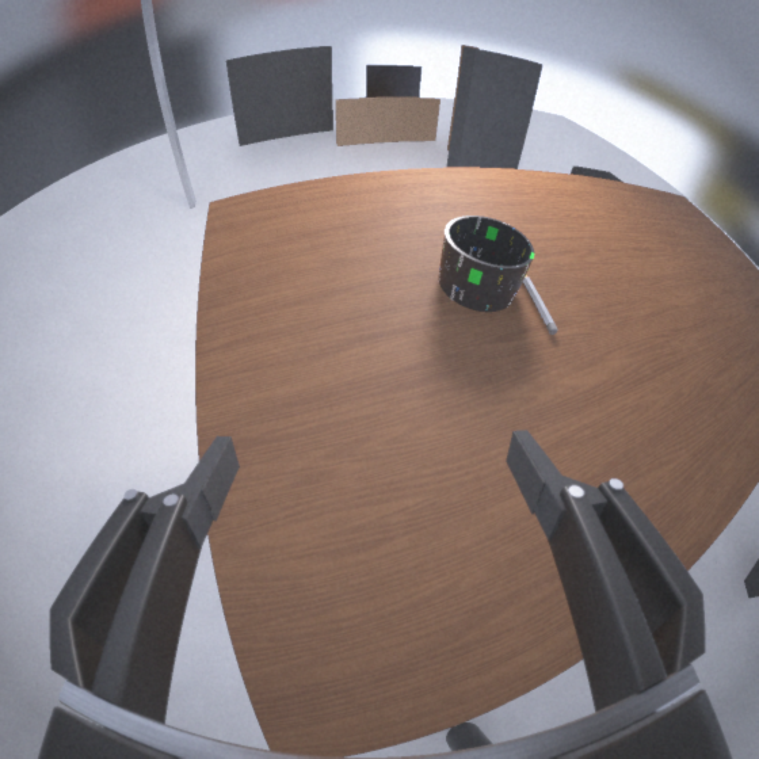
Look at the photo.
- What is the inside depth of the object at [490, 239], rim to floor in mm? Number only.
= 61
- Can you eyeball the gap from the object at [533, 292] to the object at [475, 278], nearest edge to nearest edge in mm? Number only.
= 13
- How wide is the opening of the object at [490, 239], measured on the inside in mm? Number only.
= 91
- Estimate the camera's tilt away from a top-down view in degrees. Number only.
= 33
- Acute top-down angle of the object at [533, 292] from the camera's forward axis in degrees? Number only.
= 10
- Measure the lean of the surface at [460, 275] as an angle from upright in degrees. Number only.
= 2
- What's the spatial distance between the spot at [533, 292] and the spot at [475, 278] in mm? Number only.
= 97
